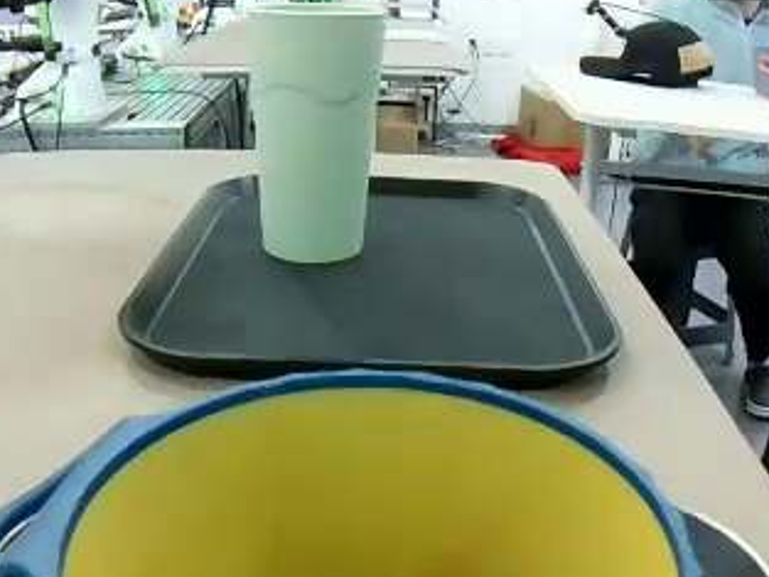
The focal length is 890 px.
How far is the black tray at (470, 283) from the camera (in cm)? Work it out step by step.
True size ~ 26.9 cm
Opposite edges: (149, 272), (596, 287)
Size in pixels = sqrt((596 - 149)**2 + (287 - 272)**2) = 447 px
Distance = focal length * true size / size in pixels = 890 * 26.9 / 447 = 53.6 cm
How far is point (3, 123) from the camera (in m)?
1.665
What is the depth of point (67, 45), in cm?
166.9
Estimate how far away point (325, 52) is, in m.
0.494
